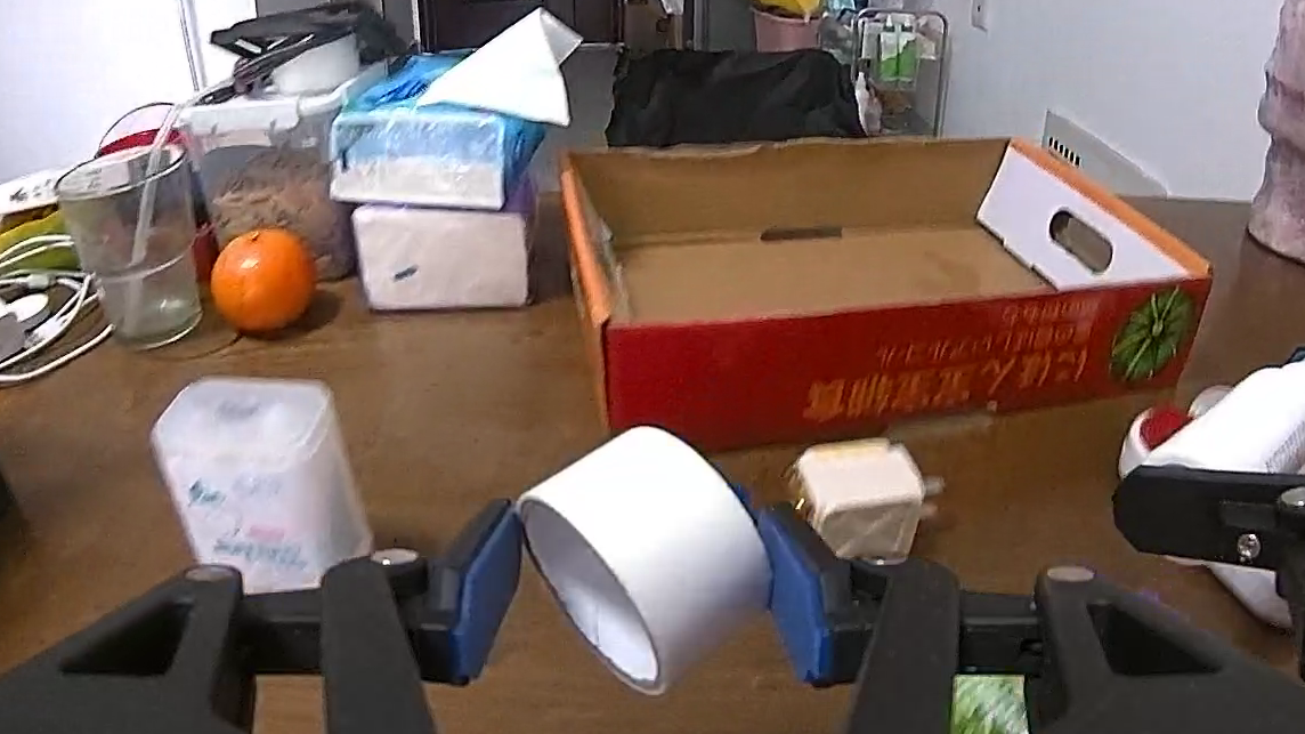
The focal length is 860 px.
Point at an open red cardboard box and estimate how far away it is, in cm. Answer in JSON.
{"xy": [888, 351], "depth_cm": 35.8}
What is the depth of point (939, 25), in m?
1.946
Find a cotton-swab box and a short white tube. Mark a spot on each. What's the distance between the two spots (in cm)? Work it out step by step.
Cotton-swab box: at (261, 476), depth ~ 25.2 cm
Short white tube: at (649, 556), depth ~ 12.6 cm
Difference in the image plane ~ 12.5 cm
Depth difference = 25.2 - 12.6 = 12.6 cm
Distance = sqrt(difference in the image plane**2 + depth difference**2) = sqrt(12.5**2 + 12.6**2) = 17.7 cm
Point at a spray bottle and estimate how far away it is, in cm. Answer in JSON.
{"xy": [1241, 416], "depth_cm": 15.5}
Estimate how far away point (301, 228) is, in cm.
50.7
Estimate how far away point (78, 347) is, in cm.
45.4
